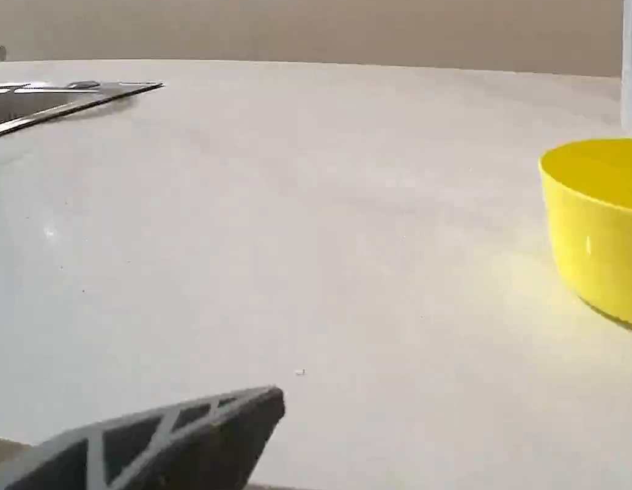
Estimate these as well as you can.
Query: Let me know the depth of the spot at (490, 301). Measure in inches.
Result: 8.5 inches
Query: Which one is less deep in the scene, the spot at (518, 22) or the spot at (406, 116)?
Result: the spot at (406, 116)
Query: Please tell me the depth of the spot at (228, 237) as seen from the camera. Measure in inches.
Result: 11.5 inches
Query: The spot at (294, 120) is further than the spot at (629, 179) by how much? Measure in inches.
Result: 11.7 inches
